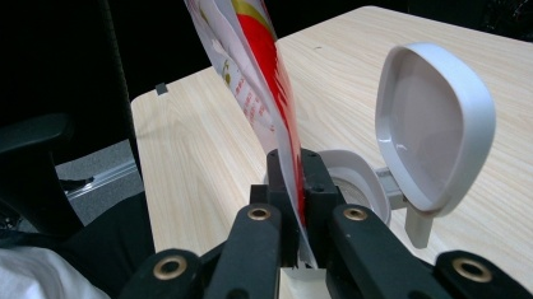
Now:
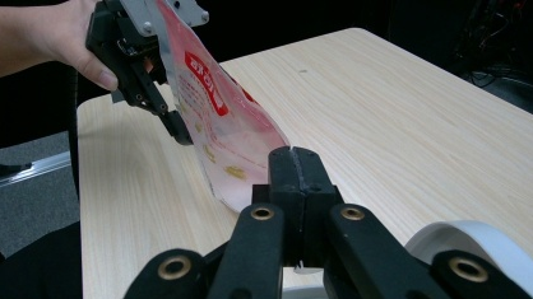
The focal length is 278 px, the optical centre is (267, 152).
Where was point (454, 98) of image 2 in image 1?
[464, 46]
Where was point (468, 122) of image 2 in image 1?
[478, 63]
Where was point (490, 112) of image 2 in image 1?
[501, 52]
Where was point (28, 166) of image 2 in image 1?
[91, 179]
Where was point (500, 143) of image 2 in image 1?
[511, 74]
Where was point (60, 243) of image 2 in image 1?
[128, 206]
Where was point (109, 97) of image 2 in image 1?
[155, 91]
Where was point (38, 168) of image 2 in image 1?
[101, 180]
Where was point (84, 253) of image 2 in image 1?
[149, 196]
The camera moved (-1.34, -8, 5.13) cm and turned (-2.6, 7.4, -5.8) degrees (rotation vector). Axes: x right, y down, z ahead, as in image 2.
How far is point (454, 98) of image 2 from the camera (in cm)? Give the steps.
Match in image 1: (464, 46)
Lens distortion: small
With the camera's turn undone = (464, 46) rotated by (2.6, -7.4, 5.8) degrees = (426, 58)
Disparity in y = 58 - 98 = -40 px
Pixels from centre = 58 - 152 = -94 px
Depth = (focal length · move down - pixels from centre · move ahead) / disparity = (278 · (-8) - (-94) · 5.13) / (-40) = (-2224 - (-482.22)) / (-40) = -1741.78 / (-40) = 43.5 cm
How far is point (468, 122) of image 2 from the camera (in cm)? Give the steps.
Match in image 1: (478, 63)
Lens distortion: small
With the camera's turn undone = (478, 63) rotated by (2.6, -7.4, 5.8) degrees = (436, 76)
Disparity in y = 76 - 122 = -46 px
Pixels from centre = 76 - 152 = -76 px
Depth = (focal length · move down - pixels from centre · move ahead) / disparity = (278 · (-8) - (-76) · 5.13) / (-46) = (-2224 - (-389.88)) / (-46) = -1834.12 / (-46) = 39.9 cm
